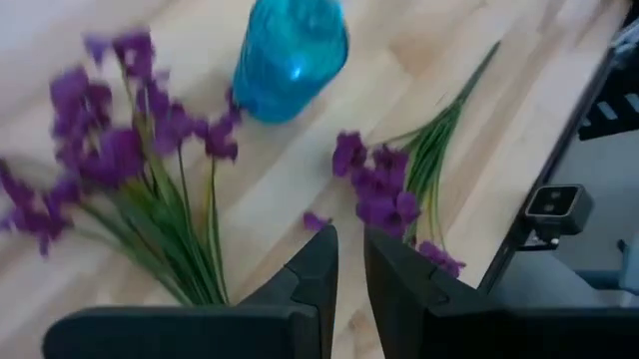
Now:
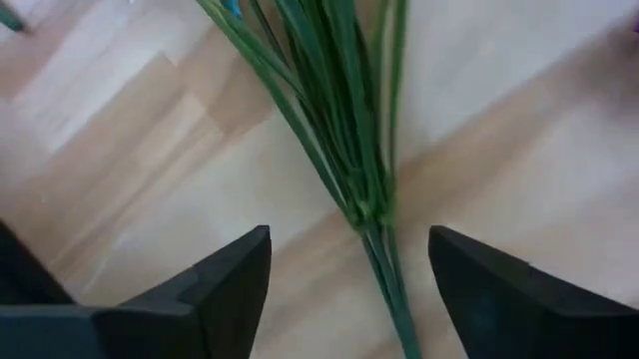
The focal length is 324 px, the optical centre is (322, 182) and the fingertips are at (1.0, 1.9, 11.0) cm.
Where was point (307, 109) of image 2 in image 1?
[177, 281]
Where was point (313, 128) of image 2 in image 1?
[180, 291]
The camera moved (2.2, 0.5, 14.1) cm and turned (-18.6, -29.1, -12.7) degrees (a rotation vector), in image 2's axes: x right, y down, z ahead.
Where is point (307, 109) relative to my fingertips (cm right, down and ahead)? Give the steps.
Match in image 1: (177, 281)
Lens distortion: too large to triangulate
Depth ≈ 10.4 cm
Right of the camera = (x - centre x) * depth / focal length = (307 - 322) * 10.4 / 324 = -0.5 cm
Down from the camera = (y - centre y) * depth / focal length = (109 - 182) * 10.4 / 324 = -2.3 cm
From the fingertips = (right, down, depth) - fingertips = (-0.5, -2.3, 10.4) - (1.0, 1.9, 11.0) = (-1.5, -4.2, -0.6) cm
Between the fingers? no
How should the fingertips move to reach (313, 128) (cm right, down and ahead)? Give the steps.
Match in image 1: (180, 291)
Lens distortion: small, but there's too little parallax to triangulate reliably
Depth ≈ 10.6 cm
Right of the camera = (x - centre x) * depth / focal length = (313 - 322) * 10.6 / 324 = -0.3 cm
Down from the camera = (y - centre y) * depth / focal length = (128 - 182) * 10.6 / 324 = -1.8 cm
From the fingertips = (right, down, depth) - fingertips = (-0.3, -1.8, 10.6) - (1.0, 1.9, 11.0) = (-1.3, -3.7, -0.4) cm
Between the fingers? no
